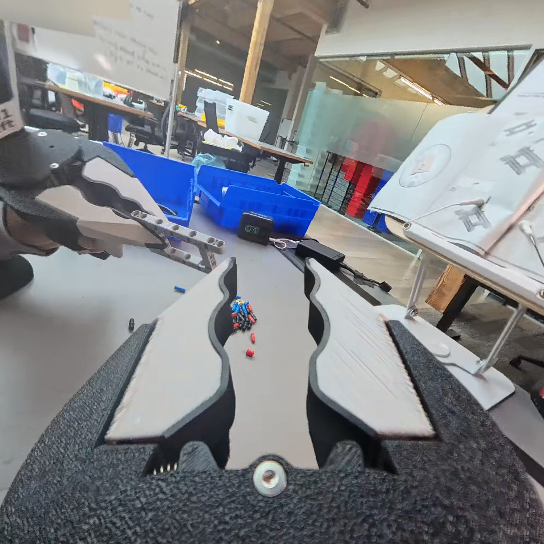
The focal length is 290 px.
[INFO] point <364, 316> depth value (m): 0.10
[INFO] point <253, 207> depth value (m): 0.73
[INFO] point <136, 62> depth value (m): 2.11
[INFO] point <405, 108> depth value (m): 4.37
